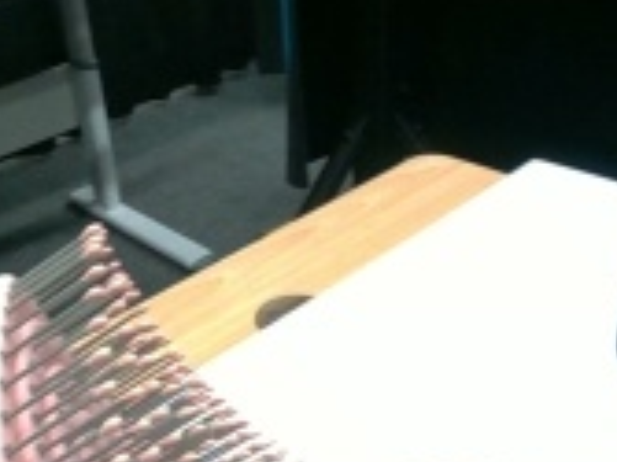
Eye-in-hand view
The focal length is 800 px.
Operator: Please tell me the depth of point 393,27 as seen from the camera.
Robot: It's 1.476 metres away.
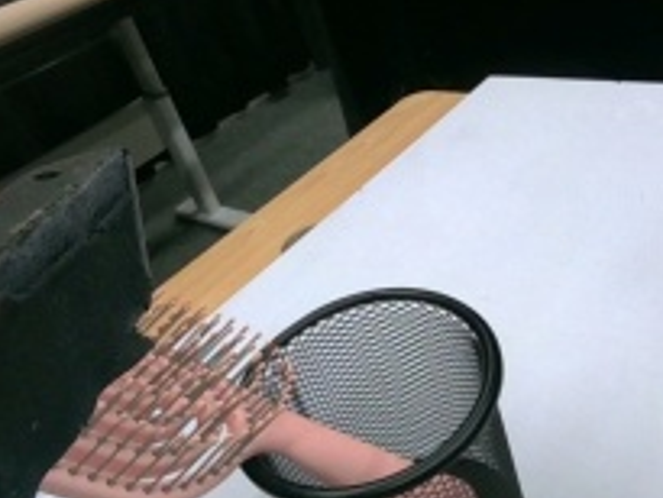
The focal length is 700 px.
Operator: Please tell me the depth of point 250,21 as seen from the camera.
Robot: It's 2.513 metres away.
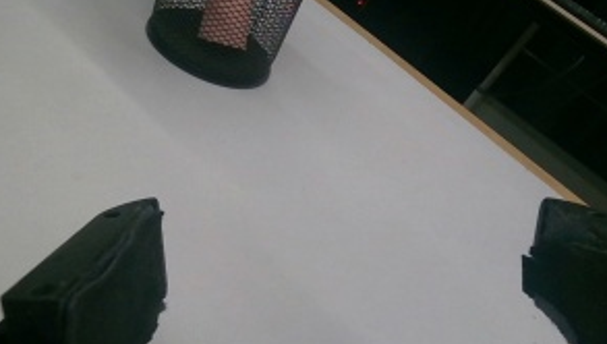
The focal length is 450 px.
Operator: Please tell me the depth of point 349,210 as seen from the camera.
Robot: It's 0.242 metres away.
